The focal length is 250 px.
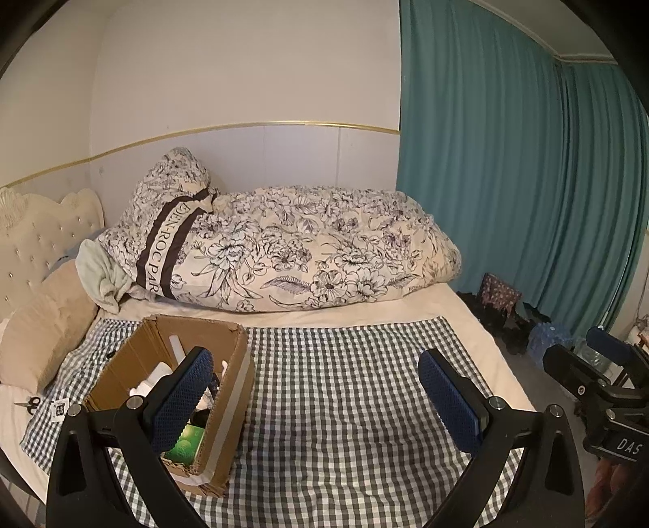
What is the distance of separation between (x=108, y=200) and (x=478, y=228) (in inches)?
101.76

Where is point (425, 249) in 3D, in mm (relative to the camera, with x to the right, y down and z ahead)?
(383, -99, 799)

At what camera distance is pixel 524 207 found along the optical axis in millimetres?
1337

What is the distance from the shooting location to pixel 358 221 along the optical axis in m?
0.873

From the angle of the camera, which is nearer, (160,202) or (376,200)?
(160,202)

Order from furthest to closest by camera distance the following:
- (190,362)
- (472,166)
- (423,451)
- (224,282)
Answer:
(472,166)
(224,282)
(423,451)
(190,362)

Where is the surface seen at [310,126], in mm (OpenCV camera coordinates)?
(-23, -786, 1128)

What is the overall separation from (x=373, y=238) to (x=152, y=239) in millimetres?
690

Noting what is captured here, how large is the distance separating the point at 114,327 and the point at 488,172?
2.059 metres

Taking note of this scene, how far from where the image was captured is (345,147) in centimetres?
118.3

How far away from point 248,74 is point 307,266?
44.60 inches

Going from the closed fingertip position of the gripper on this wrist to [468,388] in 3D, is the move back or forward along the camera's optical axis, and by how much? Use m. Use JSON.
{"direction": "back", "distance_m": 0.056}

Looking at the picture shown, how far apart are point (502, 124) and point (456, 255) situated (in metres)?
1.163

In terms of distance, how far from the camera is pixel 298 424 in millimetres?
403

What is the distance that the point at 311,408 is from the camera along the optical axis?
434 millimetres

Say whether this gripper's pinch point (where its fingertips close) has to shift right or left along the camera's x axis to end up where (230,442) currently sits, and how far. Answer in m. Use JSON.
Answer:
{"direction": "left", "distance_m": 0.124}

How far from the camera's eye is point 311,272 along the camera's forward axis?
69.5 centimetres

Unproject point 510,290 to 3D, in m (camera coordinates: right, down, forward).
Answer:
(1.589, 0.096, 1.570)

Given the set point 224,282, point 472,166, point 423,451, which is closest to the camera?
point 423,451

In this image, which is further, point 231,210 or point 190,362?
point 231,210

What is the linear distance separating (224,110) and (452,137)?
1.316 metres

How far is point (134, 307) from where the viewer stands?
2.255 feet

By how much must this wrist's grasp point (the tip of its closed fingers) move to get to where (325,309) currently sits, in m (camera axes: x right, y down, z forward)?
(0.031, 0.054, 0.594)

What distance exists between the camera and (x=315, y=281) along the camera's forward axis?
689 millimetres

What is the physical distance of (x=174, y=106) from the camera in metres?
1.017

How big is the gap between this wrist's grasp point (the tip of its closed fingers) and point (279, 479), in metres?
0.339

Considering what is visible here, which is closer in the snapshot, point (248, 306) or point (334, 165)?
point (248, 306)
